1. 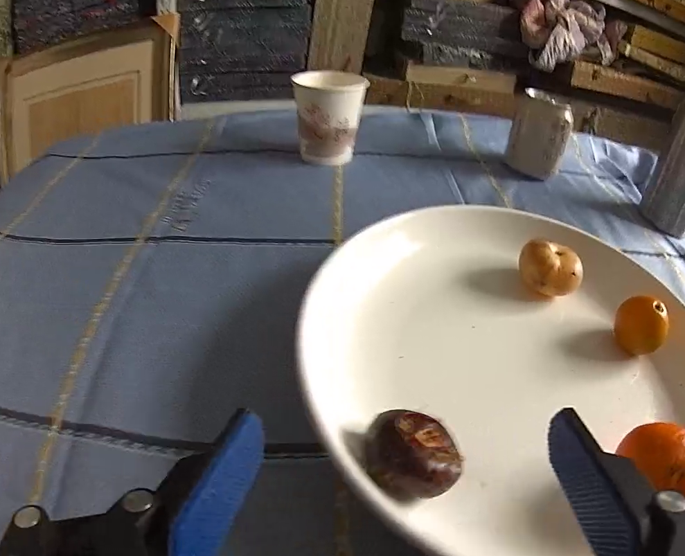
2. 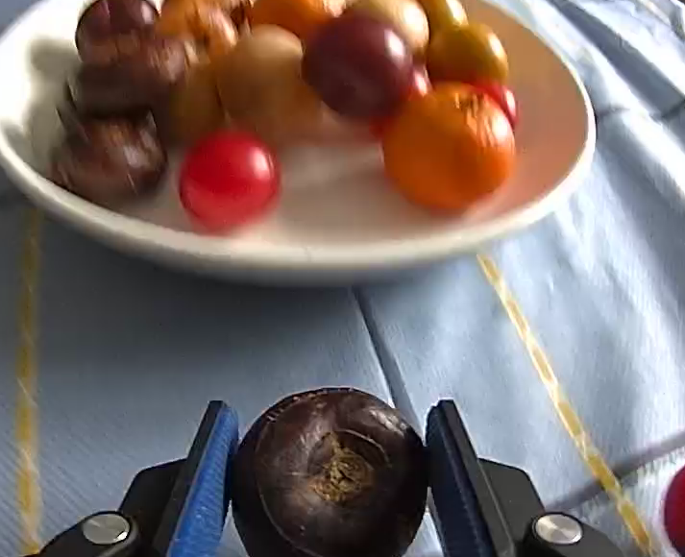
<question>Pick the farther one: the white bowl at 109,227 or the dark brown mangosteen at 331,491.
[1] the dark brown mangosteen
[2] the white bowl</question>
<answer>2</answer>
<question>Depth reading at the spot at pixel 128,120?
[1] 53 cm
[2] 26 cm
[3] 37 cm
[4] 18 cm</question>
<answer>4</answer>
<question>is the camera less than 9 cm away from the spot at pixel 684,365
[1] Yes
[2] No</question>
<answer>2</answer>
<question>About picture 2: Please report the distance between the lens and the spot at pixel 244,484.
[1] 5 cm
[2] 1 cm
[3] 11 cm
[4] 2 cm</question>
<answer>3</answer>
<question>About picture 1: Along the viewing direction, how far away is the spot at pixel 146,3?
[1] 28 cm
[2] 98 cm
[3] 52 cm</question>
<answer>2</answer>
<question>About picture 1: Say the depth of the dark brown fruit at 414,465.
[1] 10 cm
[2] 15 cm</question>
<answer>2</answer>
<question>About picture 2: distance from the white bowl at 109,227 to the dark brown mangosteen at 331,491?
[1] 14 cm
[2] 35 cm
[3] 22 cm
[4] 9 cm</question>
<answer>4</answer>
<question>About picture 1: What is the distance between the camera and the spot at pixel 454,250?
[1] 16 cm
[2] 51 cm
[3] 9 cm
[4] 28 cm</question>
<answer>4</answer>
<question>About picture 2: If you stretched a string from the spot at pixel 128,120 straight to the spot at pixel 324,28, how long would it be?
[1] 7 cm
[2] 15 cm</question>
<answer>1</answer>
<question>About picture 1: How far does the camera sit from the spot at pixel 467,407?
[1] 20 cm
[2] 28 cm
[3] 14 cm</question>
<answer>1</answer>
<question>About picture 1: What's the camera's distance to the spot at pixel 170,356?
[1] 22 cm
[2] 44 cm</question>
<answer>1</answer>
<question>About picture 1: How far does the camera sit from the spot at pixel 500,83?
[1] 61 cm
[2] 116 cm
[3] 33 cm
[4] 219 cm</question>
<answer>2</answer>
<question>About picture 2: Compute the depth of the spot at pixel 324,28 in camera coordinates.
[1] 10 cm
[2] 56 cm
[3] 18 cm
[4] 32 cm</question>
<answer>3</answer>
